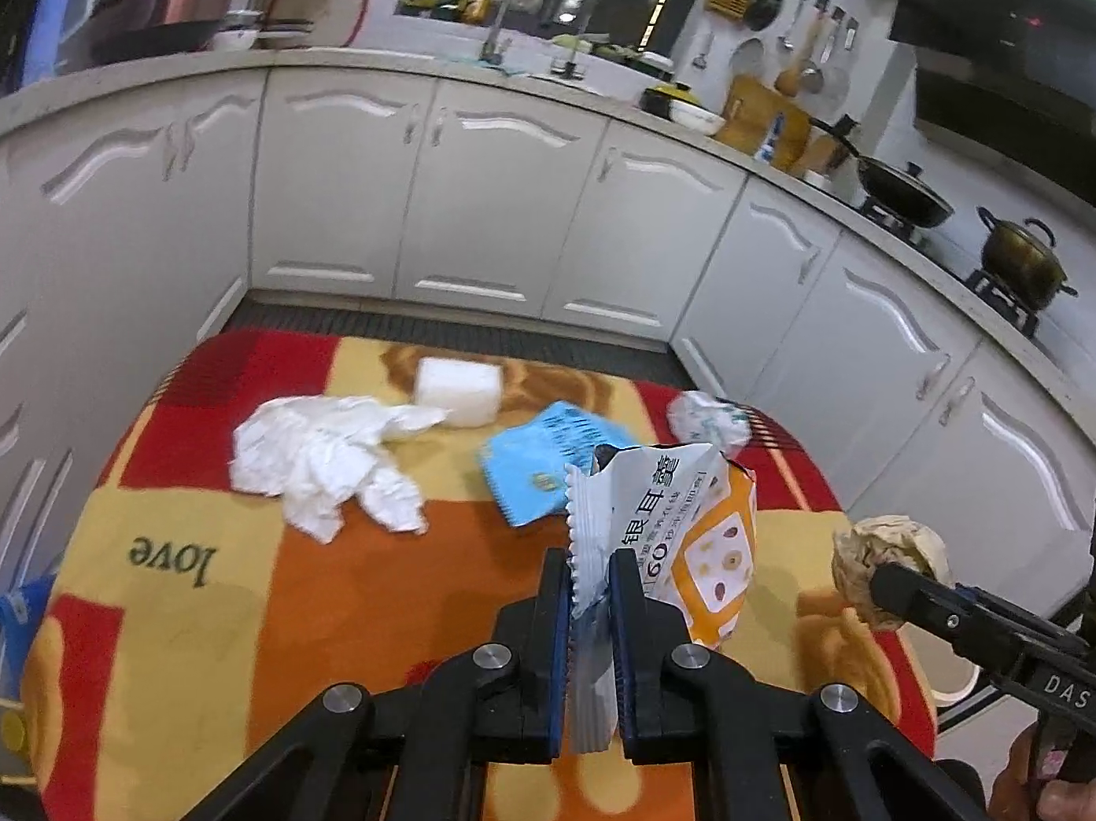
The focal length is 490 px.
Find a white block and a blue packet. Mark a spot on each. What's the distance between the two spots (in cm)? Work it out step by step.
White block: pixel (460, 388), depth ≈ 31.3 cm
Blue packet: pixel (547, 462), depth ≈ 27.9 cm
Difference in the image plane ≈ 7.8 cm
Depth difference = 31.3 − 27.9 = 3.4 cm
Total distance = √(difference in the image plane² + depth difference²) = √(7.8² + 3.4²) = 8.5 cm
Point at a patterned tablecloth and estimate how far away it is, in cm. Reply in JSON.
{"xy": [224, 643], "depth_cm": 16.8}
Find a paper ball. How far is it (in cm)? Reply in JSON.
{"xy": [889, 553], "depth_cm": 16.3}
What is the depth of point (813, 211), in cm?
100.8
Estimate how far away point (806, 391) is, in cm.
105.4
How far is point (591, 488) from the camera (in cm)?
11.4
